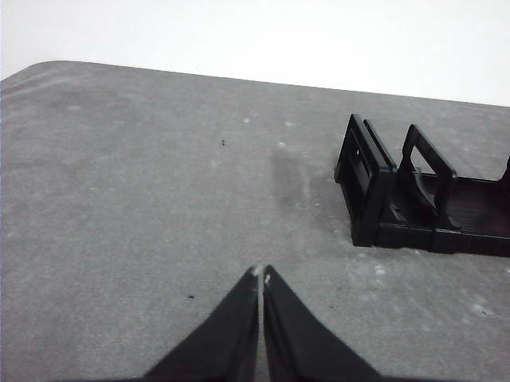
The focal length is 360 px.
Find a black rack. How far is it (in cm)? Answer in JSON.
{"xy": [445, 212], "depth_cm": 31.7}
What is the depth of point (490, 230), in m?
0.355
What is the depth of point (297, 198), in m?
0.374
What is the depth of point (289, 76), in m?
0.708
